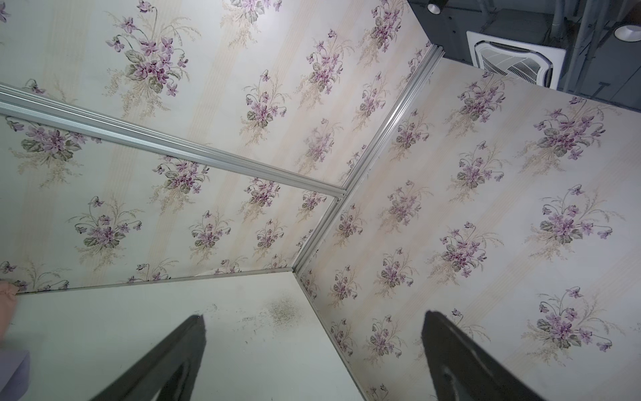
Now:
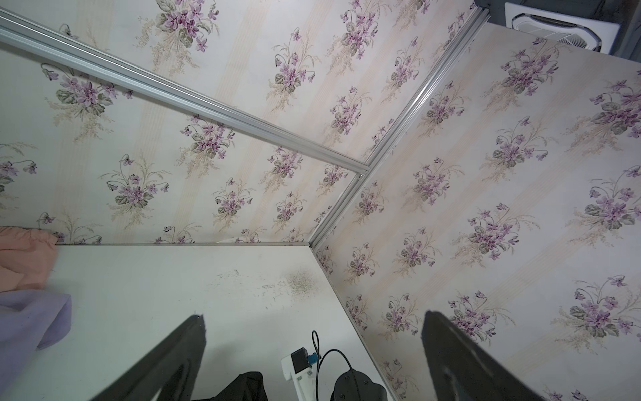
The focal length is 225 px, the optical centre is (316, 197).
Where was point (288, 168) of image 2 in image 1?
[266, 197]
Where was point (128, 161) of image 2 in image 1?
[98, 203]
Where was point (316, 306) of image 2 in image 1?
[299, 335]
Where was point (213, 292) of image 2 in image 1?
hidden
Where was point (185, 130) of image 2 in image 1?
[158, 169]
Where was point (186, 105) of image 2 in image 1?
[157, 148]
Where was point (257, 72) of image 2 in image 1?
[229, 110]
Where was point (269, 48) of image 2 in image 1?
[240, 89]
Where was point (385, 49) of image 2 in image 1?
[351, 84]
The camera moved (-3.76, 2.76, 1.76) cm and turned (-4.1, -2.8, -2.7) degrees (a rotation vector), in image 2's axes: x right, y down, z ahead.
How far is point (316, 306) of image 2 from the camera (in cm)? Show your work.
Match in image 1: (299, 335)
Lens distortion: small, but non-square pixels can throw off triangulation
Estimated depth ≈ 74.0 cm
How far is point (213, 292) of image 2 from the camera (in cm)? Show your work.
Match in image 1: hidden, so can't triangulate
Estimated depth ≈ 58.2 cm
